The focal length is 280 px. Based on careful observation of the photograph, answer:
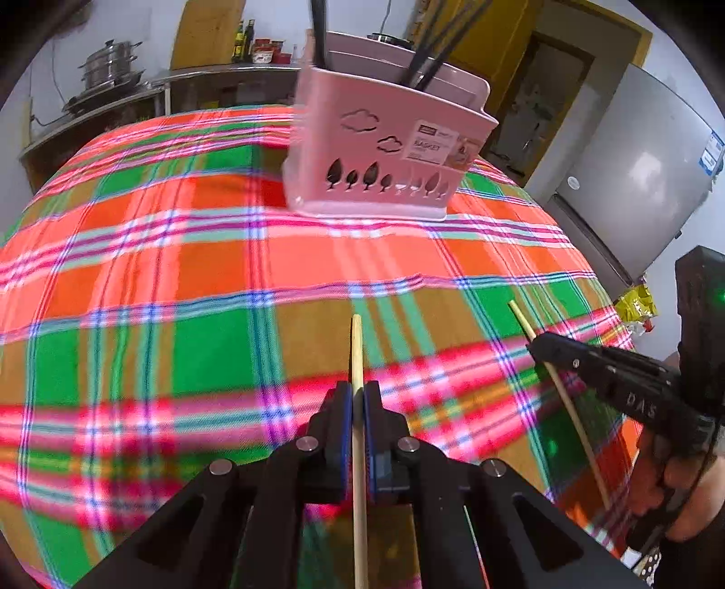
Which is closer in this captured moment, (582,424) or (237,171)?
(582,424)

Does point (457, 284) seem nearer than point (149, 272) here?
No

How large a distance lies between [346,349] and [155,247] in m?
0.141

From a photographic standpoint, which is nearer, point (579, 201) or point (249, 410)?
point (249, 410)

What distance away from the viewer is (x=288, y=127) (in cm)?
26.8

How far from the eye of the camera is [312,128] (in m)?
0.146

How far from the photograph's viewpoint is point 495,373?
156 mm

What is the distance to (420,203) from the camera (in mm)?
224

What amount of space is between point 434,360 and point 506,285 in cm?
11.1

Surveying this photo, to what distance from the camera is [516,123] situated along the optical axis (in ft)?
8.242

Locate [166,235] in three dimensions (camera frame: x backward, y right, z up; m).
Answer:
(-0.149, -0.129, 0.055)

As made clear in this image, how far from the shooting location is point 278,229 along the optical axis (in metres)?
0.177

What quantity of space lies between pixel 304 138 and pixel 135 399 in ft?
0.601

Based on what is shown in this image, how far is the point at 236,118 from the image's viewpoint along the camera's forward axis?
31.9cm

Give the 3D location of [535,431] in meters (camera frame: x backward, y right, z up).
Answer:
(-0.139, 0.111, -0.072)

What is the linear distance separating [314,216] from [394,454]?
174 mm

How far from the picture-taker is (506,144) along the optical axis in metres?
2.767

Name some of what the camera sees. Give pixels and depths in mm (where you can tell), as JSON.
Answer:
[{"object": "woven plaid tablecloth", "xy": [204, 281], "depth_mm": 141}, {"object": "grey fridge", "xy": [635, 181]}, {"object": "pale wooden chopstick", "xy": [357, 344], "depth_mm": 142}, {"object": "glossy pink plastic basket", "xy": [385, 150], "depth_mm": 169}]
